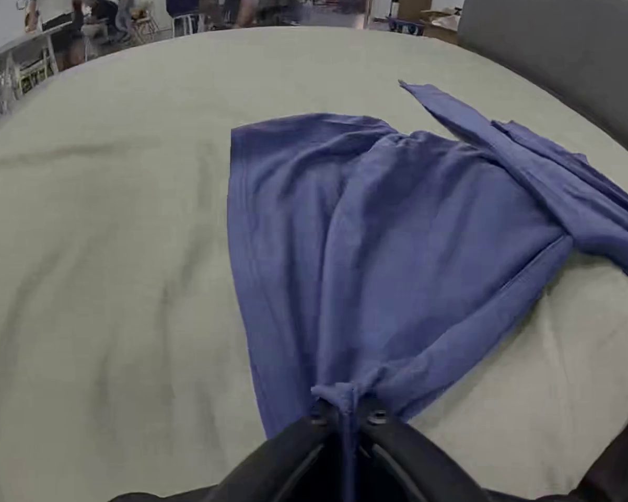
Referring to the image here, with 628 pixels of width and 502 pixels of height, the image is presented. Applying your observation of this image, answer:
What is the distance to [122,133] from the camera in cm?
33.4

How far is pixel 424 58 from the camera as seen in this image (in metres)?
0.720

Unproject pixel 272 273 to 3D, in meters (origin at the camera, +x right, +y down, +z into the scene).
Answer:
(-0.026, 0.014, 0.184)

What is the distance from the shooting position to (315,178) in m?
0.240

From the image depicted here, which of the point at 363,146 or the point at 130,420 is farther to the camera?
the point at 363,146

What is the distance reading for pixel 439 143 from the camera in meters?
0.272

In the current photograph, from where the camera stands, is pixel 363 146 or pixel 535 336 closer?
pixel 535 336

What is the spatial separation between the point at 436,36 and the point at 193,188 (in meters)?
5.020

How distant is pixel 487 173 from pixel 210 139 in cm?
30.1

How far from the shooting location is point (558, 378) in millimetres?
147

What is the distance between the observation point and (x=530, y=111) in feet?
1.690

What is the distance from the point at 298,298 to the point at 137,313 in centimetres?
10.4

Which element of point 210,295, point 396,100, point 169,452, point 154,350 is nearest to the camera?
point 169,452

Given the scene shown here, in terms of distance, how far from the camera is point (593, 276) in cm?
20.1

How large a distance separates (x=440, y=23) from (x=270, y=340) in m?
5.065

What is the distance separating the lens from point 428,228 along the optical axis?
0.218m

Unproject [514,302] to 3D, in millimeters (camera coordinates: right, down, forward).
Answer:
(139, 35, 173)

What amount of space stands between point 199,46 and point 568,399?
3.561 ft

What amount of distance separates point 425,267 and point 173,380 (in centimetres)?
17.5

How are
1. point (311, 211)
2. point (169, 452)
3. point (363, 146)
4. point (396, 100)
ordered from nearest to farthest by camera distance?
point (169, 452), point (311, 211), point (363, 146), point (396, 100)

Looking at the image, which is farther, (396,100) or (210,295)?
(396,100)

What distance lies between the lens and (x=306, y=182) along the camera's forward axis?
0.238 m

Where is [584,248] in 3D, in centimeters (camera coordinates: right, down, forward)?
(26.5, -0.6, 21.2)
